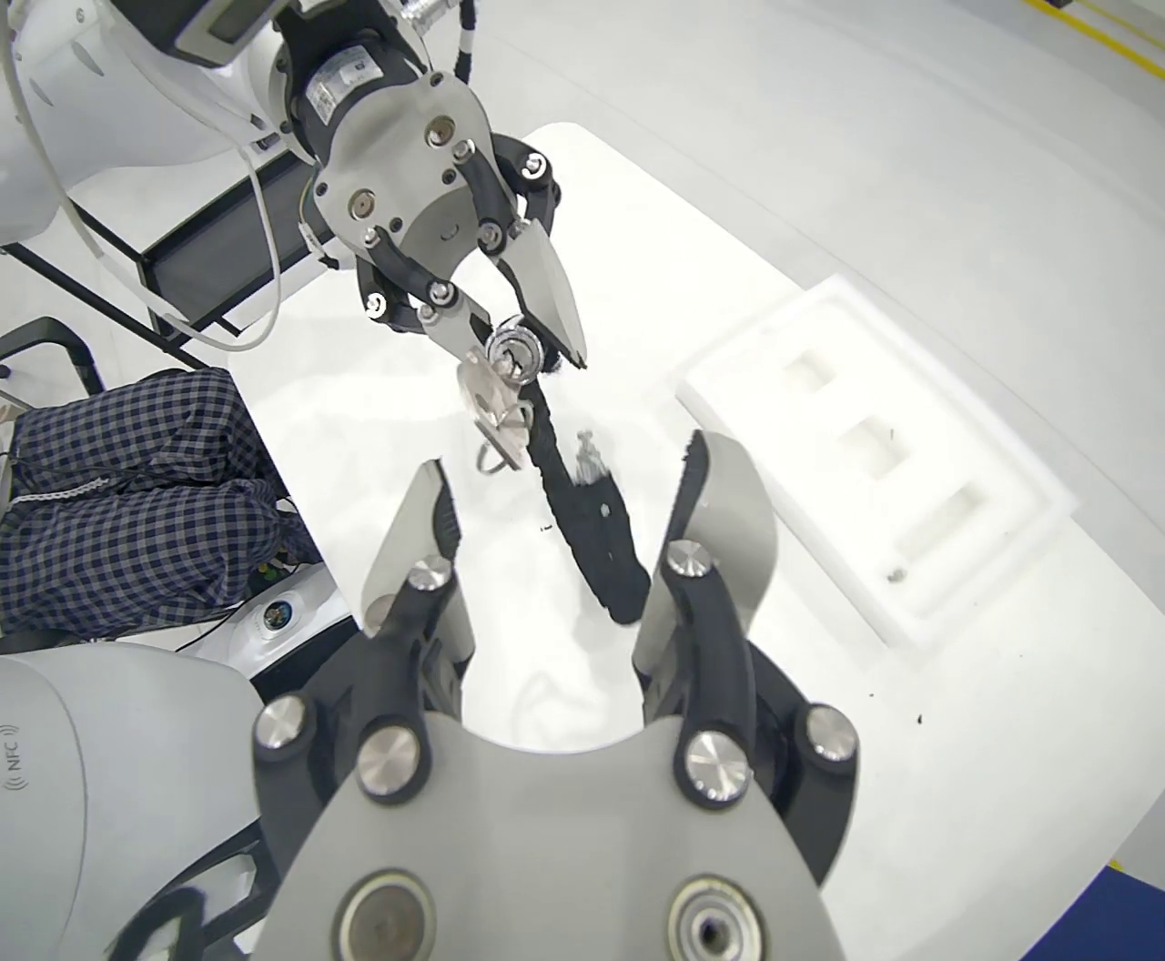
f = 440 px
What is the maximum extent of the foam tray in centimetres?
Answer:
31.0
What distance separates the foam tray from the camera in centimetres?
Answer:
34.9
